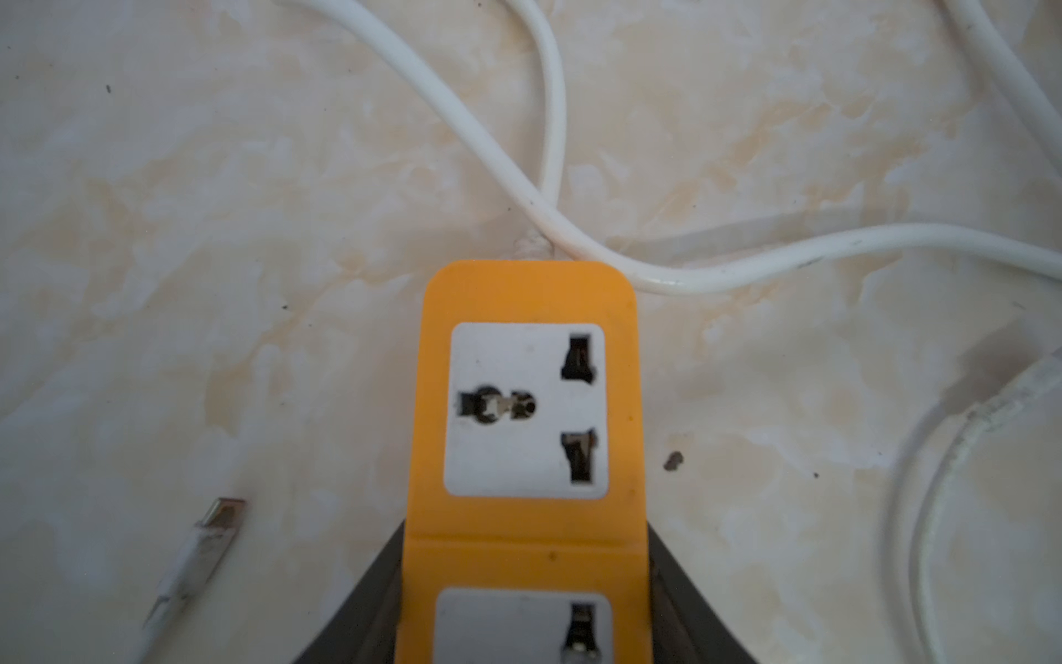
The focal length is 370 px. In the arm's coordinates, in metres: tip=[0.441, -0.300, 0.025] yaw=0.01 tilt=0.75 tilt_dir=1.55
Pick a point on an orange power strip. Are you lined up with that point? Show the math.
Orange power strip: at (526, 402)
Spot straight below the gripper: (526, 534)
Error right in the image ≈ -0.001 m
Error up in the image ≈ 0.028 m
Image right, in the arm's axes = (cos(yaw), sin(yaw)) = (cos(0.01), sin(0.01)) = (1.000, 0.010)
Image up, in the arm's axes = (-sin(yaw), cos(yaw)) = (-0.010, 1.000)
Move = error right × image right + error up × image up = -0.001 × (1.000, 0.010) + 0.028 × (-0.010, 1.000) = (-0.001, 0.028) m
Target = tip + move = (0.441, -0.300) + (-0.001, 0.028) = (0.440, -0.272) m
Distance to move = √((-0.001)² + 0.028²) = 0.028 m
Lined up (within 0.02 m)? 0.028 ≥ 0.02, so no
